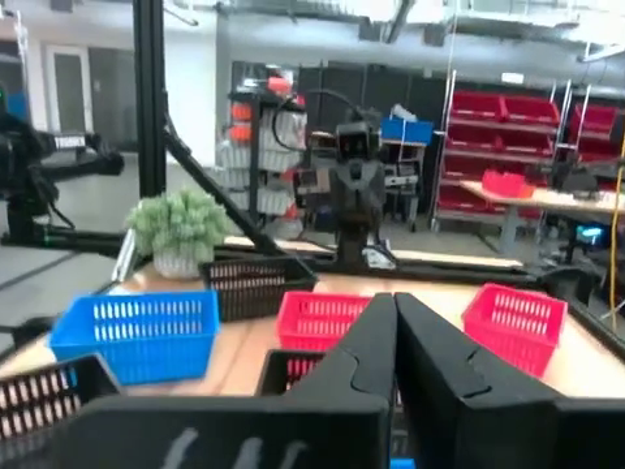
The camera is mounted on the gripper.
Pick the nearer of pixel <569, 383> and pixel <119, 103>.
pixel <569, 383>
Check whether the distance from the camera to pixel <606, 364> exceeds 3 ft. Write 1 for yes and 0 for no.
0
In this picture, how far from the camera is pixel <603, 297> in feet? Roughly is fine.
about 10 ft
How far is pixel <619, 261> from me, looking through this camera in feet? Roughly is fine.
about 11 ft
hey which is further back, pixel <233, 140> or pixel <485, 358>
pixel <233, 140>
